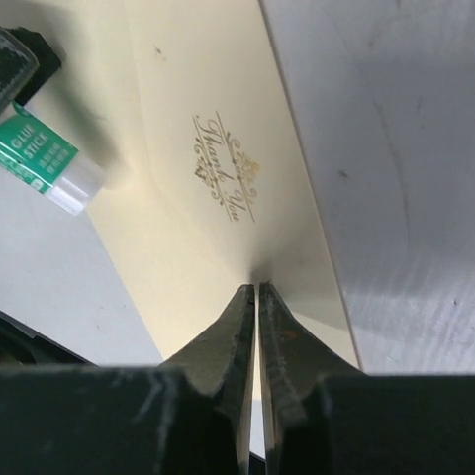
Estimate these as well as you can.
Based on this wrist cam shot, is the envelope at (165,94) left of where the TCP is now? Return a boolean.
True
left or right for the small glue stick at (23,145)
Left, no doubt.
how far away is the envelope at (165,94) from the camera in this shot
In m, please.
It's roughly 0.130 m from the lens.
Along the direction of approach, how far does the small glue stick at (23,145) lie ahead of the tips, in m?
0.027 m more.
